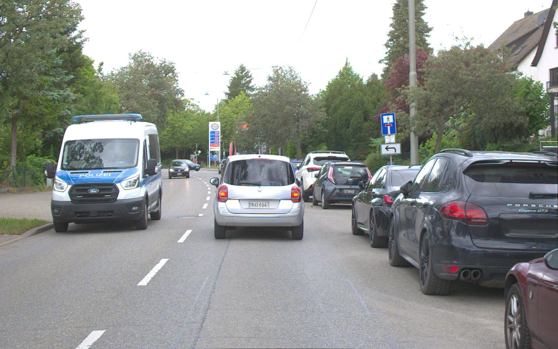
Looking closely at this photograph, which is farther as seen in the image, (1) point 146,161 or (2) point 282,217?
(1) point 146,161

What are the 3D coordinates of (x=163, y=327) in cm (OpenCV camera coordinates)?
(-103, 140, 896)

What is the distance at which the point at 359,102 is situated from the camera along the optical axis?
66414 mm

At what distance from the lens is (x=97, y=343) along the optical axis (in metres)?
8.22

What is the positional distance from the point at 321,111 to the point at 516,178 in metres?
56.8

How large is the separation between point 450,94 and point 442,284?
813 inches

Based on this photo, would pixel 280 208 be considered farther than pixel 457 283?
Yes

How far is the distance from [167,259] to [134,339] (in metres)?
6.47

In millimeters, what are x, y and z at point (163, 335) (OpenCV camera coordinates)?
(-969, 1397, 8499)

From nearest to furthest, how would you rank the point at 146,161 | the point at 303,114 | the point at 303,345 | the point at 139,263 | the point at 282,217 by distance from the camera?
the point at 303,345, the point at 139,263, the point at 282,217, the point at 146,161, the point at 303,114

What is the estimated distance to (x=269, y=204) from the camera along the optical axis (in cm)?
1749

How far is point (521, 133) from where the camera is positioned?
3368 centimetres

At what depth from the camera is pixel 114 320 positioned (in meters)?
9.51

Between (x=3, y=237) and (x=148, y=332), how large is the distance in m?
12.0

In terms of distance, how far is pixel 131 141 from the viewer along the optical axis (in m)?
22.8

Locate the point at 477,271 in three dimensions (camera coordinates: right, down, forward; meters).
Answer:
(2.08, 1.03, 10.34)

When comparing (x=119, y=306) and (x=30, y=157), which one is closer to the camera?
(x=119, y=306)

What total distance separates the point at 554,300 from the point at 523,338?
80 cm

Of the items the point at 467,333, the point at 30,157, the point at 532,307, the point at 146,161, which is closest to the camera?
the point at 532,307

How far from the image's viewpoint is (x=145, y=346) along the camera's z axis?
8.08m

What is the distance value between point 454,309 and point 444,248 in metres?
0.72

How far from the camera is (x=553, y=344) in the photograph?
656cm

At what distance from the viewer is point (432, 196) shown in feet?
39.6
